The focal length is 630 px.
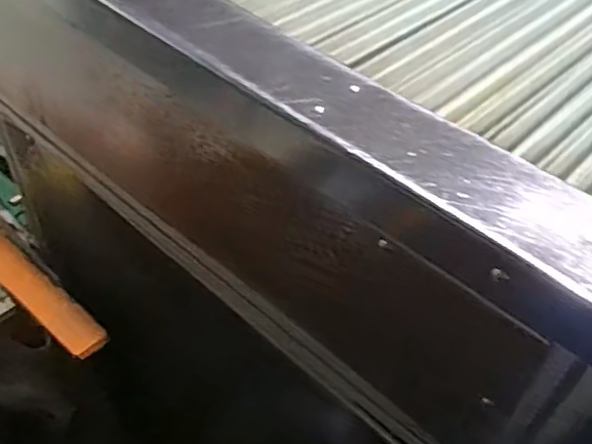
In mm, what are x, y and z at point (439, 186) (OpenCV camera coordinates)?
(68, -17, 298)

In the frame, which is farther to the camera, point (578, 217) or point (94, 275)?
point (94, 275)

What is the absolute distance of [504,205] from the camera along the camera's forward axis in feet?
0.956

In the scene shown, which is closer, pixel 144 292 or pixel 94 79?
pixel 94 79

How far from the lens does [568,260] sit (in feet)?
0.886

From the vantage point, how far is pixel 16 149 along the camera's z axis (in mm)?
650

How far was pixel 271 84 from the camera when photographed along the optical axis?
35.1 centimetres

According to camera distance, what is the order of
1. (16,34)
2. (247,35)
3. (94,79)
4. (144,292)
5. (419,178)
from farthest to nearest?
(144,292)
(16,34)
(94,79)
(247,35)
(419,178)

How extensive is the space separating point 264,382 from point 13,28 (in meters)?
0.837

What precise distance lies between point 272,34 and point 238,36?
2.0 centimetres

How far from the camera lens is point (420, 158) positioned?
0.313 m

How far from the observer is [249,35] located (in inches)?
14.90

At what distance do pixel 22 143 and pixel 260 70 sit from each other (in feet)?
1.225

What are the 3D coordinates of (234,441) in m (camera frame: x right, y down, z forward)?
(-0.119, 0.426, 1.187)

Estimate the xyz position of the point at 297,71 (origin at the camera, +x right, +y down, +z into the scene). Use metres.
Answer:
(0.001, -0.083, 0.360)

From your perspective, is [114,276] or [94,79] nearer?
[94,79]

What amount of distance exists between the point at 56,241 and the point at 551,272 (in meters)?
0.630

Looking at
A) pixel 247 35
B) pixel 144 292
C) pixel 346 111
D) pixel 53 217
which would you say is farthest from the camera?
pixel 144 292

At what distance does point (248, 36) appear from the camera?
0.378 m

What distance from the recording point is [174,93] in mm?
408

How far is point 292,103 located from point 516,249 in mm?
141

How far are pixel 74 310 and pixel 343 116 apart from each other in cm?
31.6

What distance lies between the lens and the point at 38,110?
0.566 m
